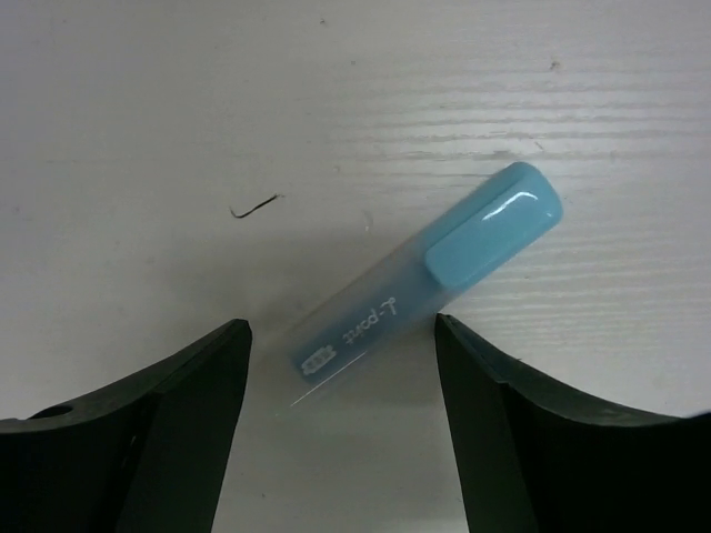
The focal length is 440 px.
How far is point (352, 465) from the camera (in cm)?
16.2
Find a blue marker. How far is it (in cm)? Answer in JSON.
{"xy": [514, 208], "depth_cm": 13.9}
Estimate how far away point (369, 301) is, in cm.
15.3
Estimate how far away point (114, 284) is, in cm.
15.9
